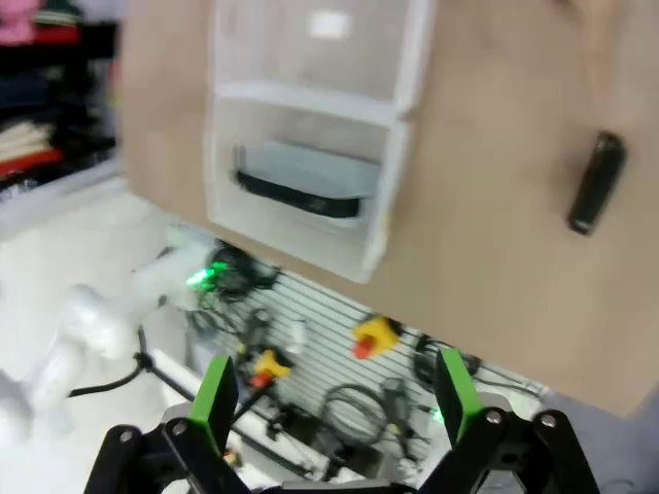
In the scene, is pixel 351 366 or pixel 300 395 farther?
pixel 300 395

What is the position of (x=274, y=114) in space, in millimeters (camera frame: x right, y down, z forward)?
(-88, -213, 543)

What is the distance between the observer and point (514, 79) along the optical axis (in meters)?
0.358

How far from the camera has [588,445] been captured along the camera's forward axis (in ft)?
4.578

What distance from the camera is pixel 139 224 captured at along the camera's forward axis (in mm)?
1913

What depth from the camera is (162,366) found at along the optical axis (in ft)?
4.025

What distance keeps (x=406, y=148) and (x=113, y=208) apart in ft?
5.794

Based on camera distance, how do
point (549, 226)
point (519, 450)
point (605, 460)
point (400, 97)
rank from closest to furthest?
point (519, 450) → point (400, 97) → point (549, 226) → point (605, 460)

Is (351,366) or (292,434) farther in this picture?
(292,434)

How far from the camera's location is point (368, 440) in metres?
0.952

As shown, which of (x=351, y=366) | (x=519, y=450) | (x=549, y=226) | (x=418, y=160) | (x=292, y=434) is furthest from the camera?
(x=292, y=434)

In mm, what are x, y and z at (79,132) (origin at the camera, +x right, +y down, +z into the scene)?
(-1914, -919, 2280)

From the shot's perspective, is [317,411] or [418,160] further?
[317,411]

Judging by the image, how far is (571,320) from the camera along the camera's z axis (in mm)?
427

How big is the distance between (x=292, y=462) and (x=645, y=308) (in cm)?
100.4

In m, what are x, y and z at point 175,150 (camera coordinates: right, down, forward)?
(-0.318, -0.209, 0.697)

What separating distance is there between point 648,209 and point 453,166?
255 millimetres

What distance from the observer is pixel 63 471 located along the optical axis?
1810 mm

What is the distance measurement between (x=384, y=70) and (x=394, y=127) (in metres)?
0.104

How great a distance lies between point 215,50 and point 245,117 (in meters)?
0.125

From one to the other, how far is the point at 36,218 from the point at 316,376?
5.052 ft

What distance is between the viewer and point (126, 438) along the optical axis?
0.085 m

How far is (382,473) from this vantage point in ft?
3.066
